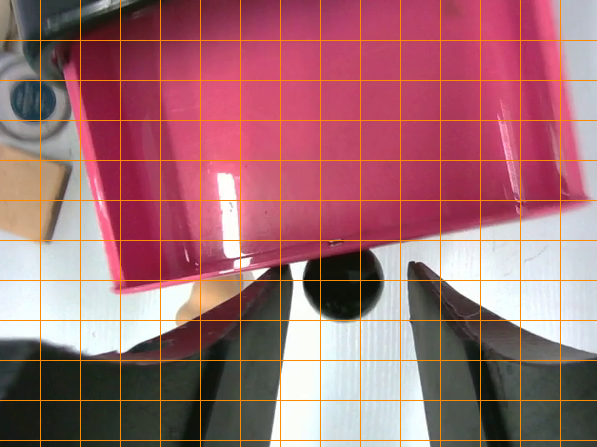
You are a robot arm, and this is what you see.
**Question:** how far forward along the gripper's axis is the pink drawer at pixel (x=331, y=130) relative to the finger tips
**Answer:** around 2.0 inches

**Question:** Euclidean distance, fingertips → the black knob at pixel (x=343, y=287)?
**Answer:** around 0.7 inches

